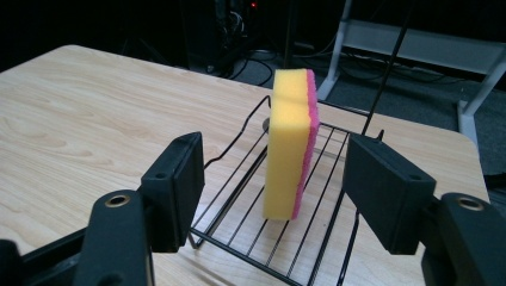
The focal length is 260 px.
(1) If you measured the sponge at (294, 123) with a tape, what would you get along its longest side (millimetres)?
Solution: Around 125 mm.
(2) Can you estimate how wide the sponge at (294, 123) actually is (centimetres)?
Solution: Around 2.8 cm.
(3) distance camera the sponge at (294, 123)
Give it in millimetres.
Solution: Around 156 mm.
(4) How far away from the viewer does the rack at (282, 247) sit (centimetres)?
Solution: Around 24.5 cm.
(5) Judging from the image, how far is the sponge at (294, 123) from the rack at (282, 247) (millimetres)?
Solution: Around 141 mm.
